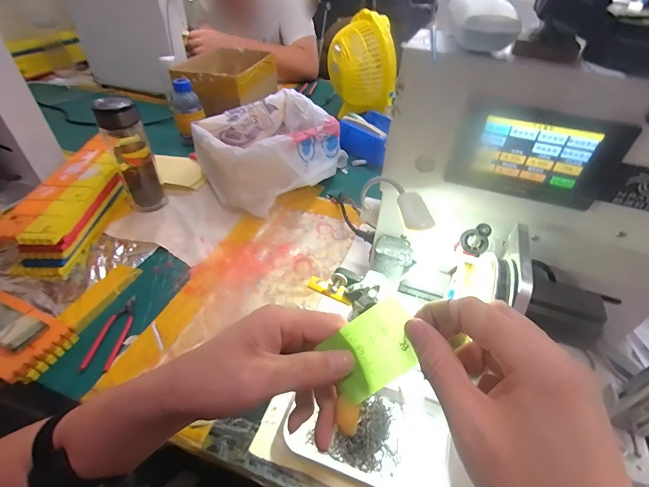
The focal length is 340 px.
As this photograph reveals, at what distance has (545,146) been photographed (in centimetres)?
29.9

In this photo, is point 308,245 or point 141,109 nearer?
point 308,245

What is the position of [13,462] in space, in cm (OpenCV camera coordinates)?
(-26.2, 18.5, 28.3)

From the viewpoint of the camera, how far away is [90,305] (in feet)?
1.632

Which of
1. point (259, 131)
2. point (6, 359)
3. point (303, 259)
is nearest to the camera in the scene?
point (6, 359)

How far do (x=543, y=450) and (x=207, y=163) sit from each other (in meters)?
0.685

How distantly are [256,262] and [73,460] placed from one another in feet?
1.117

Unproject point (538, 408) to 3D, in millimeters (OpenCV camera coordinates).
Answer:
(99, 77, 156)

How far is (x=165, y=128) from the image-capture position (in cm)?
98.7

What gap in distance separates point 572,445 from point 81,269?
660 mm

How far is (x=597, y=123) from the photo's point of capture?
0.275 meters

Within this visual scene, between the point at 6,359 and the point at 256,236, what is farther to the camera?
the point at 256,236

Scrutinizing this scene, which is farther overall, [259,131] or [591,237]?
[259,131]

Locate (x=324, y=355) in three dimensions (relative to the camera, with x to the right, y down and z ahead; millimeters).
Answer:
(0, 78, 234)

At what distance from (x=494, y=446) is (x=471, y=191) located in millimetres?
251

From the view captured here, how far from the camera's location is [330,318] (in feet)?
0.809

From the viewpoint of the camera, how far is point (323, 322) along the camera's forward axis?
0.244m

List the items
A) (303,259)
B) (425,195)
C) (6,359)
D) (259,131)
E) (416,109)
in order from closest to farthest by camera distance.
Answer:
(416,109)
(425,195)
(6,359)
(303,259)
(259,131)

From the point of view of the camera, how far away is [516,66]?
0.897ft

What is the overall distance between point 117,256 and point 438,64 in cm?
56.6

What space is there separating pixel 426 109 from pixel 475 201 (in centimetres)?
10.7

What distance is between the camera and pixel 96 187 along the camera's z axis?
581mm

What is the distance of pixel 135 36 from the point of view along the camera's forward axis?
1271 mm
